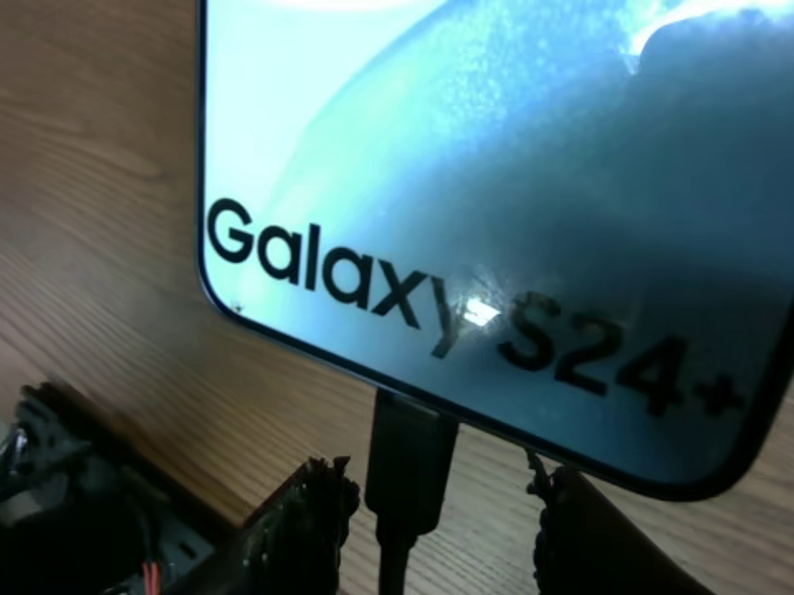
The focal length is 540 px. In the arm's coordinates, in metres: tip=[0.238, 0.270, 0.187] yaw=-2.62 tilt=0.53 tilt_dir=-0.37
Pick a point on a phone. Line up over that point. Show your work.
Phone: pixel (533, 190)
Spot straight below the gripper: (448, 491)
Gap right in the picture: about 0.021 m
Gap up in the picture: about 0.047 m
Picture right, in the arm's axes = (cos(yaw), sin(yaw)) = (cos(-2.62), sin(-2.62)) = (-0.867, -0.498)
Picture up, in the arm's axes = (-sin(yaw), cos(yaw)) = (0.498, -0.867)
Move = gap right * picture right + gap up * picture up = 0.021 * (-0.867, -0.498) + 0.047 * (0.498, -0.867) = (0.005, -0.051) m
Target = tip + move = (0.238, 0.270) + (0.005, -0.051) = (0.243, 0.219) m
Distance to move = sqrt(0.005^2 + (-0.051)^2) = 0.051 m
Lined up before the move (within 0.02 m)? 0.051 >= 0.02, so no
